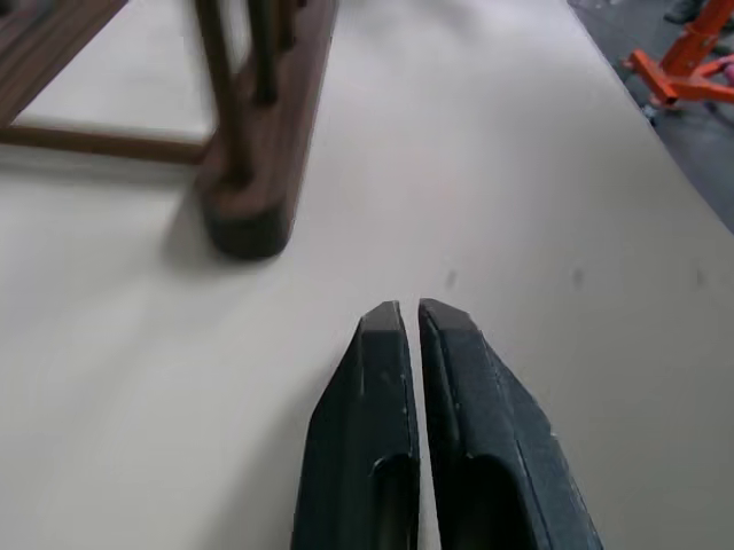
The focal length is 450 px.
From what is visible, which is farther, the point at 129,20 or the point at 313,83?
the point at 129,20

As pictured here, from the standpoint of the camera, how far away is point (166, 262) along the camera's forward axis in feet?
0.390

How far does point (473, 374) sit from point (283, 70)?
12.6cm

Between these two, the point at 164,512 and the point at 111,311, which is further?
the point at 111,311

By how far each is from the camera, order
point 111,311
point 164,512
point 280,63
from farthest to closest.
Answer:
1. point 280,63
2. point 111,311
3. point 164,512

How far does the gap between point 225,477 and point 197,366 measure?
2.6 centimetres

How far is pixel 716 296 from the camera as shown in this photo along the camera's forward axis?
0.129m

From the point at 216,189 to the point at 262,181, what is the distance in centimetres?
1.2

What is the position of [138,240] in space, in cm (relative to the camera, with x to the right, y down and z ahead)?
(-6.2, -1.0, 12.3)

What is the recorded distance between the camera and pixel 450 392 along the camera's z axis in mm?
67

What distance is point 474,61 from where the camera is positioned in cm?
20.6

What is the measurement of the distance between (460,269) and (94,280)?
96 millimetres

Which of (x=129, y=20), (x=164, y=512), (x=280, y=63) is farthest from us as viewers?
(x=129, y=20)

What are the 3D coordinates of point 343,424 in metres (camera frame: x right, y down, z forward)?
(-0.003, 0.021, 0.065)

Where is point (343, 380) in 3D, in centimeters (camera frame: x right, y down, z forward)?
(-0.4, 1.7, 7.4)

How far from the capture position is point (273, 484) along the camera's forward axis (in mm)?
88

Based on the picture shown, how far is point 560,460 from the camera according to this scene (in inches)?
2.36

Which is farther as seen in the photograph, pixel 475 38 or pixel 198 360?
pixel 475 38

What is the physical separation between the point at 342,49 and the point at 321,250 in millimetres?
119

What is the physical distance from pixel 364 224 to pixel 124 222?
0.067m

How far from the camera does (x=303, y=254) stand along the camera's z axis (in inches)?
4.91

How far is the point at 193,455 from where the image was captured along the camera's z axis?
9.0 cm

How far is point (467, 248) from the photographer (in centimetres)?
13.2
